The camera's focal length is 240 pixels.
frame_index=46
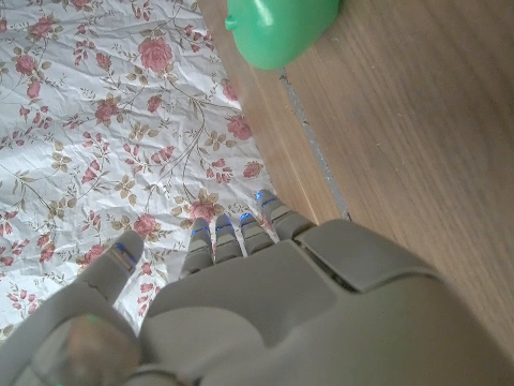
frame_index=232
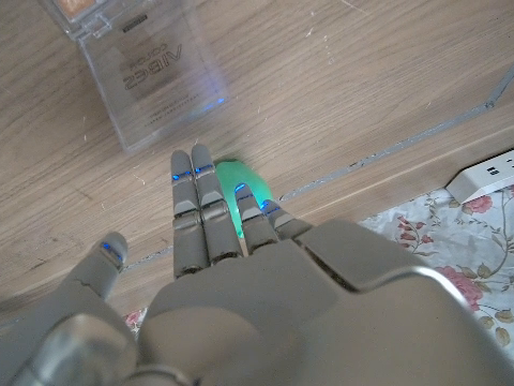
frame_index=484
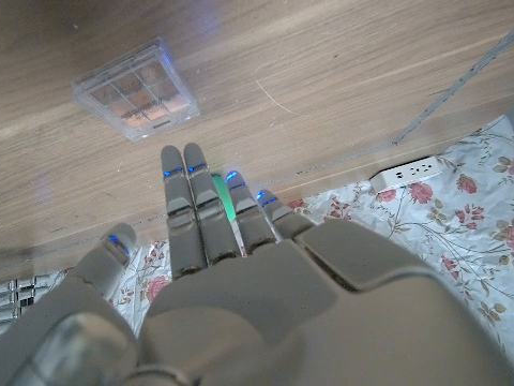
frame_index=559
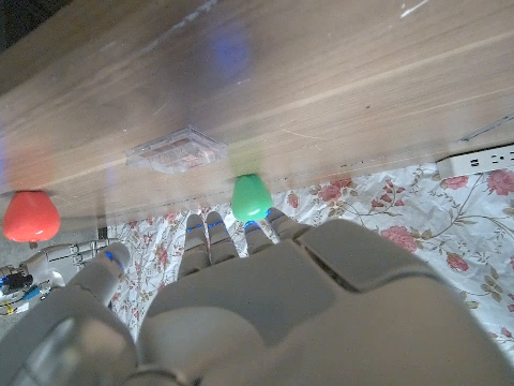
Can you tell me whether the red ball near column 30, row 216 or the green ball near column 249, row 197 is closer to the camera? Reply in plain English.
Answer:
Closer: the red ball
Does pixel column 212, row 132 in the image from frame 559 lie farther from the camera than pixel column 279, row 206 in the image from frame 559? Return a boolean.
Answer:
false
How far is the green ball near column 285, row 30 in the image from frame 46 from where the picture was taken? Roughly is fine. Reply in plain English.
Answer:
It's about 6 in away.
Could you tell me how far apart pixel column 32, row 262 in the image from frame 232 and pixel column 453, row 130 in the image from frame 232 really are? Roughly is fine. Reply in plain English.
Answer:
That's roughly 25 in.
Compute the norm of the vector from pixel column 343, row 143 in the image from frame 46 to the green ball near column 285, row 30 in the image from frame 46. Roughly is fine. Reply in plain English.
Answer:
Somewhere around 5 in.
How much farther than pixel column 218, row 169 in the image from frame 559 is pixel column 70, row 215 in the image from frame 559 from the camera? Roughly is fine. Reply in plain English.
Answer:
Looks like 6 in.
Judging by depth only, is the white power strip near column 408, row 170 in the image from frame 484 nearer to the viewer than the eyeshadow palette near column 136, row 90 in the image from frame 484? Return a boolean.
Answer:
false
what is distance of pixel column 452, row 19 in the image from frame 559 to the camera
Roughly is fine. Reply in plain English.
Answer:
Depth: 5 in.
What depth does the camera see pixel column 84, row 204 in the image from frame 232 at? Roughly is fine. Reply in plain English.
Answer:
9 in or so.
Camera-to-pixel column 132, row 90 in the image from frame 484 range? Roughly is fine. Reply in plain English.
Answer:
Estimated at 6 in.
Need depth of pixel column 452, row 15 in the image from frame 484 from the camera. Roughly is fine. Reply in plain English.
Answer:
Approximately 9 in.
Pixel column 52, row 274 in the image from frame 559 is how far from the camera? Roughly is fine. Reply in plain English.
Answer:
Around 17 in.
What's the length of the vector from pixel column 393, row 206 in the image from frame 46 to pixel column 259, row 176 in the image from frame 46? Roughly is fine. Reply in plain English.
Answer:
approx 14 in
